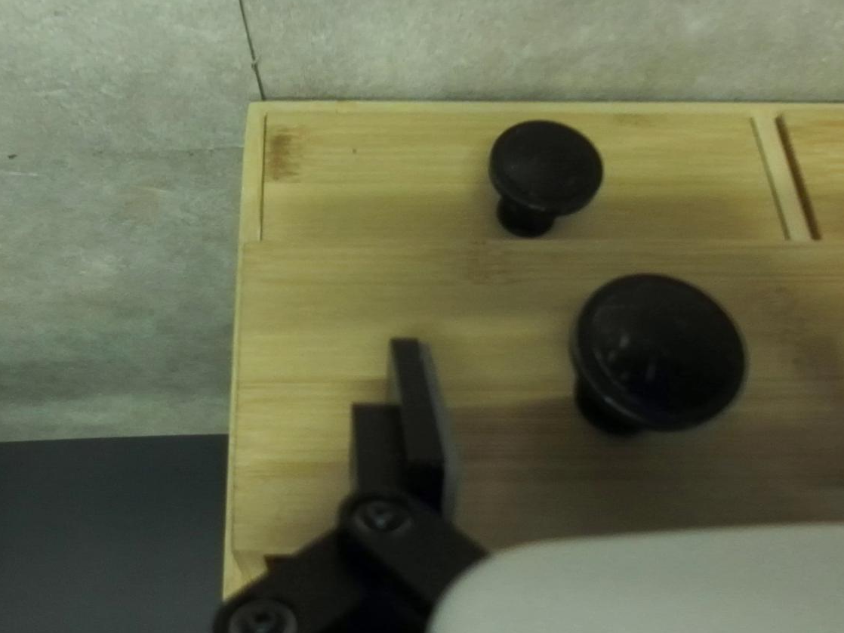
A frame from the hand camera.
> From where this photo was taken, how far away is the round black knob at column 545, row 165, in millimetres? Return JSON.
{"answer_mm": 219}
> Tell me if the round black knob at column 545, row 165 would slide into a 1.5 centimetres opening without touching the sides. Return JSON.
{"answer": false}
